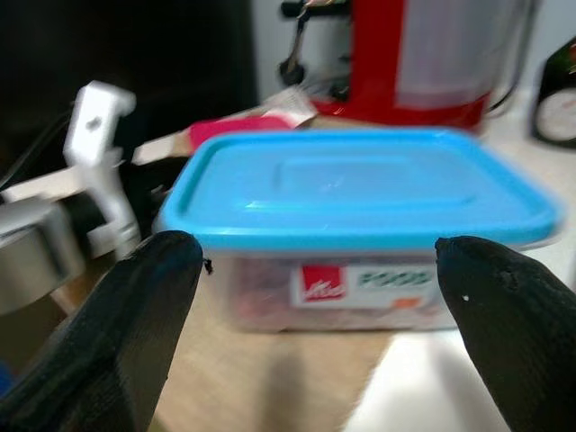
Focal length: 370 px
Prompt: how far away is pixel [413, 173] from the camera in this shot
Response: 0.199m

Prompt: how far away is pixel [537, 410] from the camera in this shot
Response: 0.063m

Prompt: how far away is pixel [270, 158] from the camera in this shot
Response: 0.224m

